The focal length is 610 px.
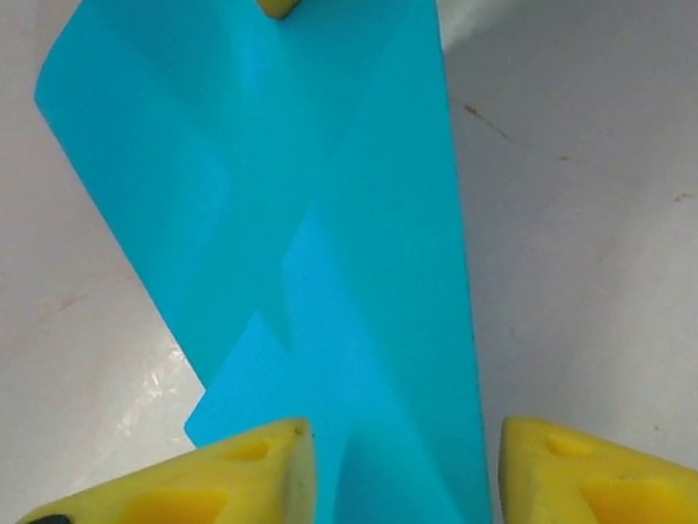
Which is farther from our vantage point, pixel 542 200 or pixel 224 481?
pixel 542 200

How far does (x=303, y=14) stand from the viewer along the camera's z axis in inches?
4.09

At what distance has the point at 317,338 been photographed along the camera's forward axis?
113mm

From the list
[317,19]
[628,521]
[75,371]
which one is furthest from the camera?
[75,371]

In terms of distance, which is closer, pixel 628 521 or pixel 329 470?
pixel 628 521

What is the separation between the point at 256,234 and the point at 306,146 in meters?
0.024

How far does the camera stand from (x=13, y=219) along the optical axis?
16.6 centimetres

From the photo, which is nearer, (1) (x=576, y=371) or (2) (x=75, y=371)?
(1) (x=576, y=371)

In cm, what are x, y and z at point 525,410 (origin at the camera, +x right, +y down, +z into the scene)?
(3.5, 2.9, 11.9)

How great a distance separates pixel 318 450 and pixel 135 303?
6.3 centimetres

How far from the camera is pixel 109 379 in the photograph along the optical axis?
0.485ft

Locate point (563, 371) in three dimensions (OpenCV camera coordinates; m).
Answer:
(0.042, 0.021, 0.119)

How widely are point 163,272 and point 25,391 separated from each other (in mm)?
46

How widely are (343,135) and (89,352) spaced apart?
0.090 meters

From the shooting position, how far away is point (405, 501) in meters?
0.103

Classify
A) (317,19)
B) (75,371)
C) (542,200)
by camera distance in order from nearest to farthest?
1. (317,19)
2. (542,200)
3. (75,371)

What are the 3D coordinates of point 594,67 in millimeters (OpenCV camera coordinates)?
(54, -43, 128)

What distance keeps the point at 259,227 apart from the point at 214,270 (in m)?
0.019

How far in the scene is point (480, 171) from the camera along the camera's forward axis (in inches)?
5.18

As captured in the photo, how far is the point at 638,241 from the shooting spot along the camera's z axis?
0.119 metres

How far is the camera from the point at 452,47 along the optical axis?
13.9 cm

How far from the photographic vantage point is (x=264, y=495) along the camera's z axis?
71 mm

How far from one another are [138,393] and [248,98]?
7.2 cm
